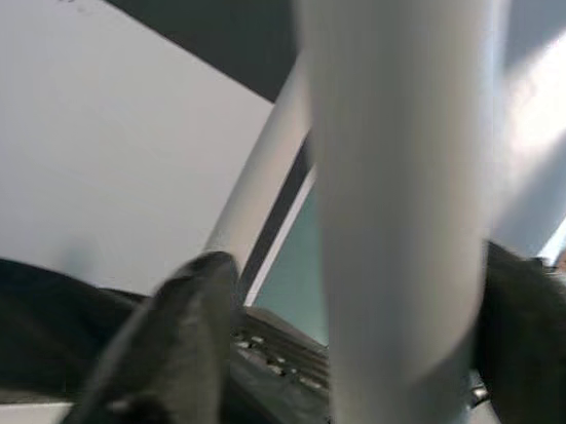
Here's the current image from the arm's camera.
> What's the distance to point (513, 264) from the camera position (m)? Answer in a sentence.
In camera coordinates, point (513, 264) has a depth of 0.075 m.
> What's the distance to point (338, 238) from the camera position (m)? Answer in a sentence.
In camera coordinates, point (338, 238) has a depth of 0.071 m.
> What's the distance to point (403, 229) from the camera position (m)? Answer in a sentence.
In camera coordinates, point (403, 229) has a depth of 0.065 m.
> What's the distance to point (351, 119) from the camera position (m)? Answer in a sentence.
In camera coordinates, point (351, 119) has a depth of 0.064 m.
